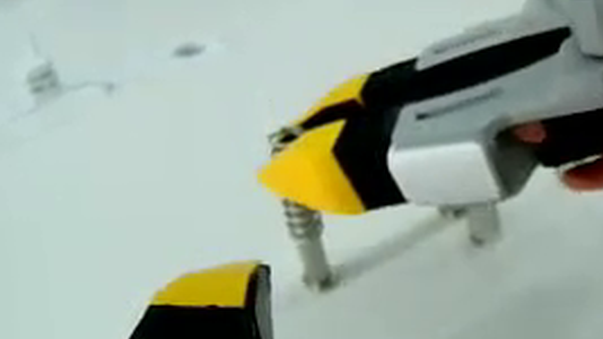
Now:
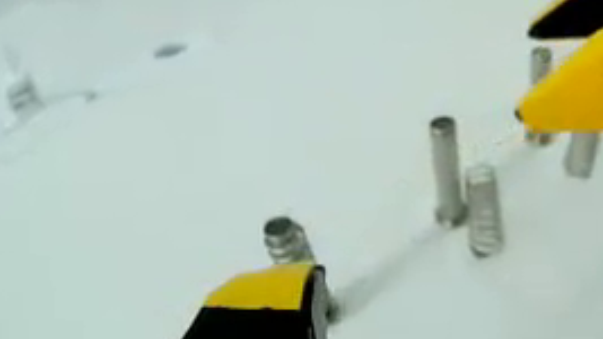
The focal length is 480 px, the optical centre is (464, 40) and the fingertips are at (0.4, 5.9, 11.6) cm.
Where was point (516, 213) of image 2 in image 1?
[511, 209]
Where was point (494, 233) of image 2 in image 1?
[492, 224]
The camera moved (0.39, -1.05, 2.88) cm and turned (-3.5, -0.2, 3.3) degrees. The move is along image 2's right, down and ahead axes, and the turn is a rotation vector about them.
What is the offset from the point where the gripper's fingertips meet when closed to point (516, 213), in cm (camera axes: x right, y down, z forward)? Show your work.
Same point in image 1: (511, 209)
Lens distortion: small
Without the rotation = (511, 209) rotated by (3.5, 0.2, -3.3) degrees = (520, 174)
Parallax in y = 174 − 213 = -39 px
Pixels from centre = 174 − 40 = 134 px
Depth = (focal length × move down − pixels from centre × move ahead) ÷ parallax = (480 × (-1.05) − 134 × 2.88) ÷ (-39) = (-504 − 385.92) ÷ (-39) = -889.92 ÷ (-39) = 22.8 cm
Right of the camera ≈ 2.6 cm
Down from the camera ≈ 8.6 cm
From the fingertips = (right, down, depth) − fingertips = (2.6, 8.6, 22.8) − (0.4, 5.9, 11.6) = (2.2, 2.7, 11.2) cm
If I closed now, would that point be between the fingertips? no
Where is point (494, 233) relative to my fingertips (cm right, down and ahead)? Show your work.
Same point in image 1: (492, 224)
Lens distortion: small
Without the rotation = (492, 224) rotated by (3.5, 0.2, -3.3) degrees = (503, 189)
Parallax in y = 189 − 233 = -44 px
Pixels from centre = 189 − 40 = 149 px
Depth = (focal length × move down − pixels from centre × move ahead) ÷ parallax = (480 × (-1.05) − 149 × 2.88) ÷ (-44) = (-504 − 429.12) ÷ (-44) = -933.12 ÷ (-44) = 21.2 cm
Right of the camera ≈ 1.4 cm
Down from the camera ≈ 9.1 cm
From the fingertips = (right, down, depth) − fingertips = (1.4, 9.1, 21.2) − (0.4, 5.9, 11.6) = (1.0, 3.2, 9.6) cm
If I closed now, would that point be between the fingertips? no
